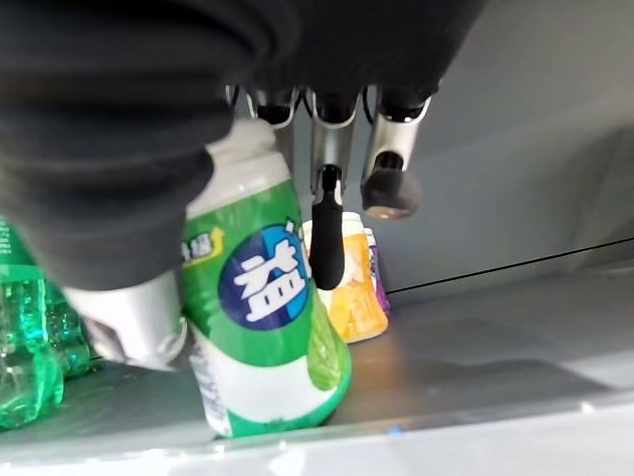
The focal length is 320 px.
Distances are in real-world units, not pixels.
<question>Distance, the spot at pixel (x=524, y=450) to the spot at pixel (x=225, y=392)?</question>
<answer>2.6 in</answer>
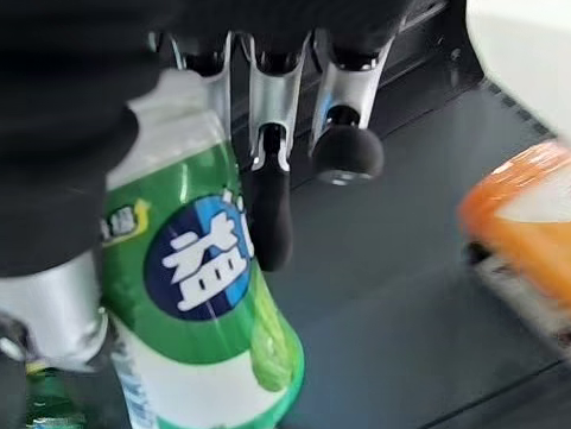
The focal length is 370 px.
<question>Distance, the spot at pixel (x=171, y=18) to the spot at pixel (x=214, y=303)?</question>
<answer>2.3 in</answer>
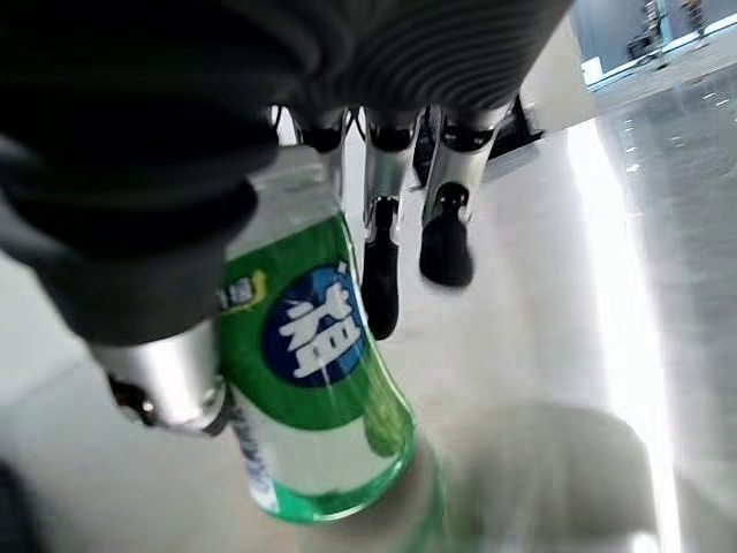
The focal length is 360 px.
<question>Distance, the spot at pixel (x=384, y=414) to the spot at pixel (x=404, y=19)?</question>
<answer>3.6 in</answer>
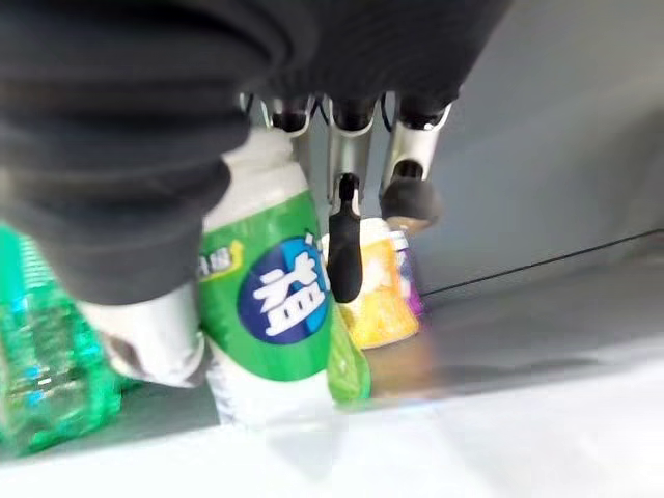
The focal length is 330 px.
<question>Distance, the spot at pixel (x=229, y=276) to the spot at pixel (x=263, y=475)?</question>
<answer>2.3 in</answer>
